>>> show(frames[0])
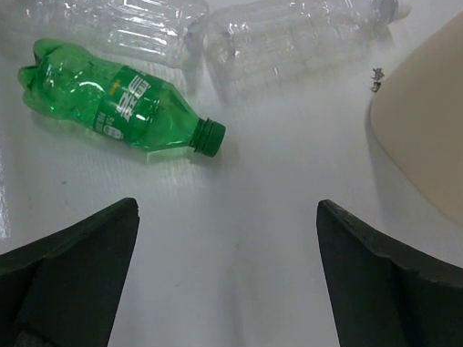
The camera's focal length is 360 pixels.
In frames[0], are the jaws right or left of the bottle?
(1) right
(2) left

1

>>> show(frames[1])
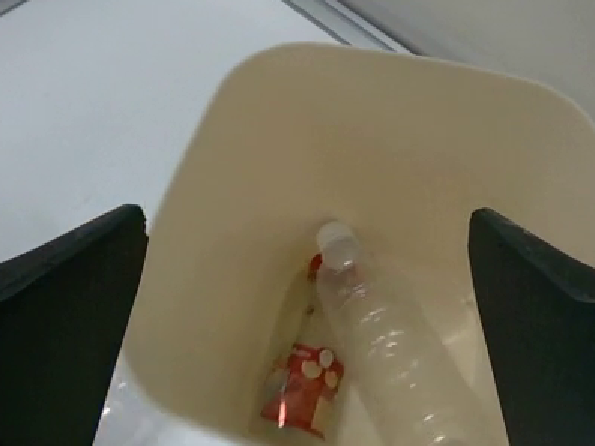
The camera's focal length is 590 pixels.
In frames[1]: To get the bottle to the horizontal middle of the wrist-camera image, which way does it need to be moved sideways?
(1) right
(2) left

2

